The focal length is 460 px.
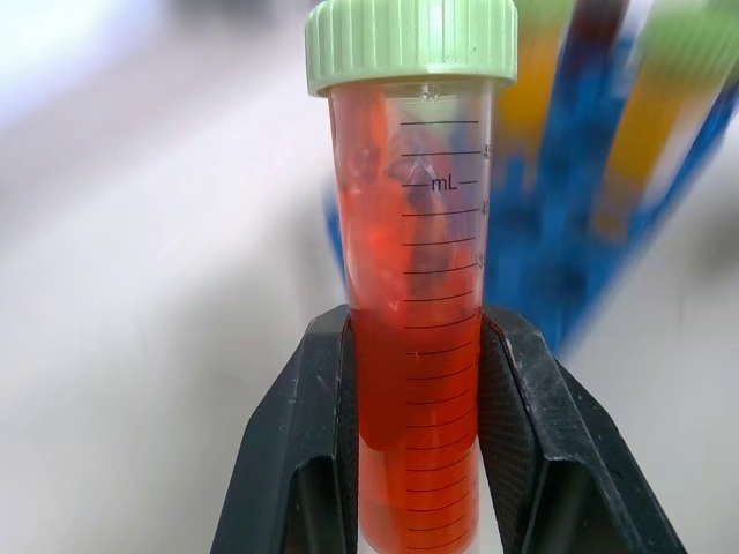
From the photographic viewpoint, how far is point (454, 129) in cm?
6.9

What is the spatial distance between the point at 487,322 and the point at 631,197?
0.17m

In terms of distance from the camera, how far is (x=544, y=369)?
69 millimetres

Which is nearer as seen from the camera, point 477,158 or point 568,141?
point 477,158

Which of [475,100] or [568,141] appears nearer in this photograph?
[475,100]

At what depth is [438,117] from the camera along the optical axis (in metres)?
0.07

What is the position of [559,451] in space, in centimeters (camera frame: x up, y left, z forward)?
(-2.2, -2.5, 5.8)

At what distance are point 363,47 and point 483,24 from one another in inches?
0.68

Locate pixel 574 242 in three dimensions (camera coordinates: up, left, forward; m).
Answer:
(0.016, -0.092, 0.202)

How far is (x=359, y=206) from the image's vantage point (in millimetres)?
77

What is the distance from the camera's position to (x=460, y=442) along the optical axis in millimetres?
87

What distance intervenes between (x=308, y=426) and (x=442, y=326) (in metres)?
0.03

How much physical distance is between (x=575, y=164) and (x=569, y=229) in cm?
3.6

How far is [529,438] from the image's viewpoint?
6.1 cm

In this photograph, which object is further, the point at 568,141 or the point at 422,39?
the point at 568,141

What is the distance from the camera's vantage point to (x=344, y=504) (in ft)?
0.20

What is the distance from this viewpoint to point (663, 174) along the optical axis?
20.9cm

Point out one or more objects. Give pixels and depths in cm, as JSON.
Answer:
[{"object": "red tube", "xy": [413, 346], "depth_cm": 7.9}]
